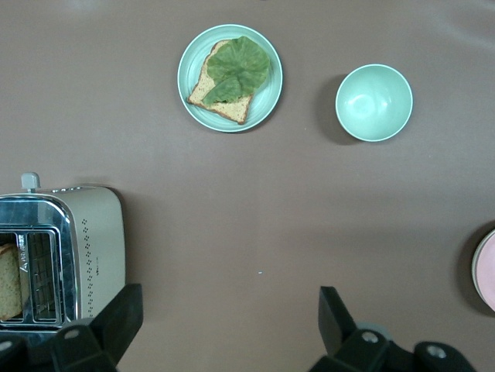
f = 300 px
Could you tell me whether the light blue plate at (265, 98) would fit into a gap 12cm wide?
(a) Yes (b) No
(b) No
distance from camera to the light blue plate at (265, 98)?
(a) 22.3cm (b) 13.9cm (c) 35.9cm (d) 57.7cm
(d) 57.7cm
